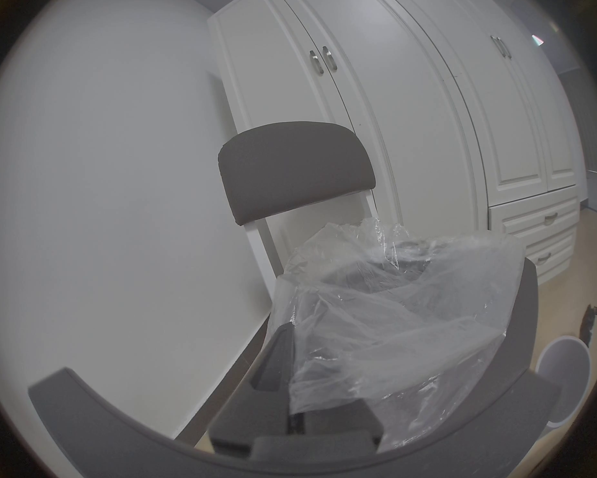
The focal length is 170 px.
Q: How far do you reckon the spot at pixel (213, 295) is from the spot at pixel (156, 138)? Answer in centimeters. Roughly is fine. Answer in a sentence.
A: The spot at pixel (213, 295) and the spot at pixel (156, 138) sit about 64cm from each other.
Q: Depth estimate for the spot at pixel (154, 176), please. Answer in centimeters. Roughly is fine. Answer in a sentence.
A: In camera coordinates, the spot at pixel (154, 176) has a depth of 43cm.
Q: distance the spot at pixel (258, 250) and the spot at pixel (267, 278)
Answer in centimeters. Roughly is fine. Answer in a sentence.
A: The real-world distance between the spot at pixel (258, 250) and the spot at pixel (267, 278) is approximately 6cm.
